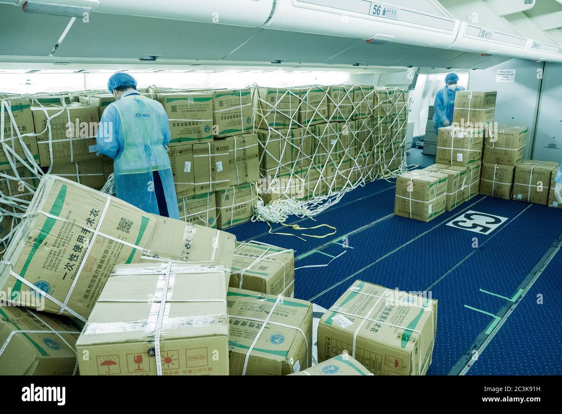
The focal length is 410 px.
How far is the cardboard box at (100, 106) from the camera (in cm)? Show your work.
Edges: (79, 96), (102, 114)
Actual span ≈ 29.6 cm
Span in the image = sqrt((102 - 79)^2 + (114 - 96)^2) = 29 px
Depth = focal length * actual span / span in the image = 410 * 29.6 / 29 = 418.5 cm
